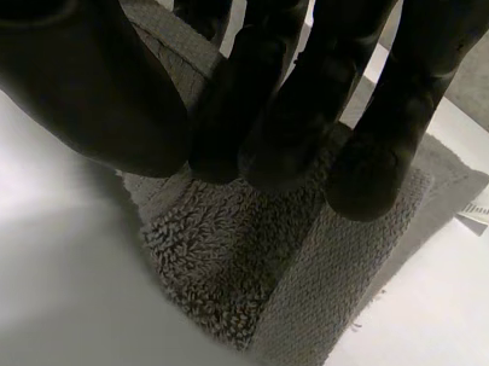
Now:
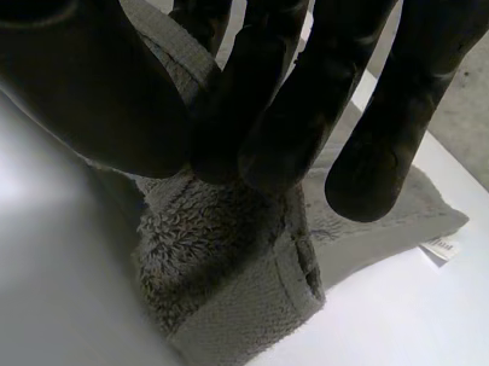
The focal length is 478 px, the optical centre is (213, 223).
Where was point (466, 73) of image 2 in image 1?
out of view
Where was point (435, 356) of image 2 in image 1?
out of view
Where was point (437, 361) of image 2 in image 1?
out of view
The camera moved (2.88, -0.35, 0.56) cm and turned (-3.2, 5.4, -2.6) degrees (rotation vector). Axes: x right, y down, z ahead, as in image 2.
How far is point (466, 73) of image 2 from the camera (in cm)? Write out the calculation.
Same point in image 1: out of view, so can't triangulate
Estimated depth ~ 57.8 cm
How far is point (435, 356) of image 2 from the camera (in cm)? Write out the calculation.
Same point in image 1: out of view, so can't triangulate
Estimated depth ~ 25.1 cm
